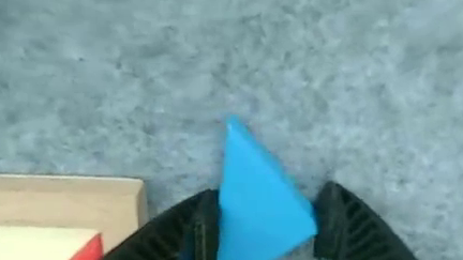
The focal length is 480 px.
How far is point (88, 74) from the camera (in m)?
0.104
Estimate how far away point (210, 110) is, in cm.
10.7
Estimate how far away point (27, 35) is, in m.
0.101
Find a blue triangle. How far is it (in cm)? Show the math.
Location: (258, 204)
Opposite edges: (219, 204), (314, 215)
Size in pixels = sqrt((314 - 219)**2 + (215 - 204)**2) = 96 px
True size ~ 2.2 cm
Depth = focal length * true size / size in pixels = 480 * 2.2 / 96 = 11.0 cm
